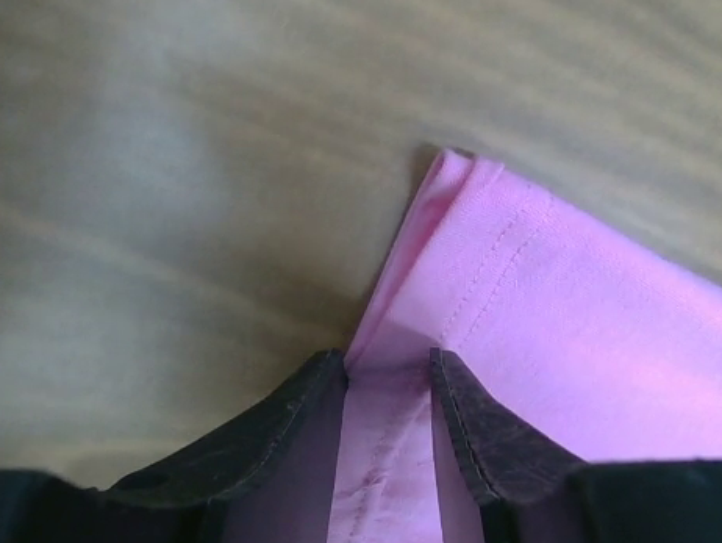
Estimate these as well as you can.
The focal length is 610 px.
In the real scene, pixel (593,431) and pixel (185,523) are separated by 14.0 centimetres, point to point.
Depth-wise, pixel (132,417) exceeds pixel (185,523) by 10.1 centimetres.
The distance of pixel (132,417) from pixel (513,44) is about 12.7 centimetres.
The z-distance from the camera to pixel (513,44) is 14.3 centimetres.
Measured from the camera, the closer of pixel (514,435) and pixel (174,68) is pixel (514,435).
When pixel (593,431) and pixel (100,33) are compared by distance to the camera, the closer is pixel (100,33).
